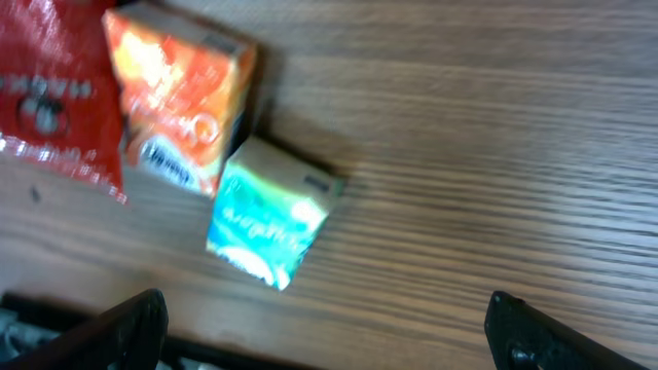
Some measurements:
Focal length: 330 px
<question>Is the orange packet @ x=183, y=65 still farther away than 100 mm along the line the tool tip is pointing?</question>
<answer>no</answer>
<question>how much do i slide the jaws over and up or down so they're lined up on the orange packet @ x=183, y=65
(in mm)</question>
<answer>left: 54 mm, up: 60 mm</answer>
